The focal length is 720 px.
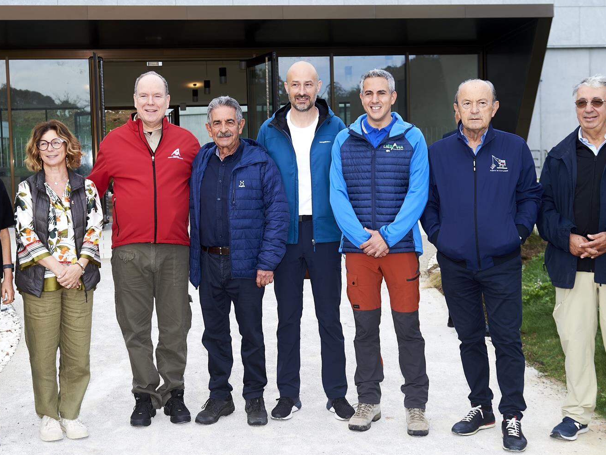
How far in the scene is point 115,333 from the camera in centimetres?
685

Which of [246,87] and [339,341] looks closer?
[339,341]

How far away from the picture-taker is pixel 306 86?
4.55m

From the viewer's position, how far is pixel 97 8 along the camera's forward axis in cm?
1071

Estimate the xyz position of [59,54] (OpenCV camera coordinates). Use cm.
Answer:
(-434, -309, 1265)

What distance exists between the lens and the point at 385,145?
4421 mm

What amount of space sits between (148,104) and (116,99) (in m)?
15.5

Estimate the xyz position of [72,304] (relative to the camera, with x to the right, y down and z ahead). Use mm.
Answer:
(-1408, 472, 4325)

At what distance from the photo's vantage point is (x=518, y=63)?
12.8 meters

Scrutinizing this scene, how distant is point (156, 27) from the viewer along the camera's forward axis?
11.4 m

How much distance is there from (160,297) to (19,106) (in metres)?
9.41

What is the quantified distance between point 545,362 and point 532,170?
220 centimetres

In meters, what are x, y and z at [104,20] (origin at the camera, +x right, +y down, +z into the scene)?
(-3.01, -3.15, 10.80)

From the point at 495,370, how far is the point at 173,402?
7.87 feet

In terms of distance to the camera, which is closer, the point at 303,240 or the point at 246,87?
the point at 303,240

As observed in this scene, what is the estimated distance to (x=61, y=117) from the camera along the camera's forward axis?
12812 mm

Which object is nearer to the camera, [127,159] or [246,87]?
[127,159]

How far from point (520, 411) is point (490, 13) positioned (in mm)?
8856

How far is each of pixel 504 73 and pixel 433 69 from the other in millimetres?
1396

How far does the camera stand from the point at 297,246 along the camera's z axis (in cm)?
463

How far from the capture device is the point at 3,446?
419 centimetres
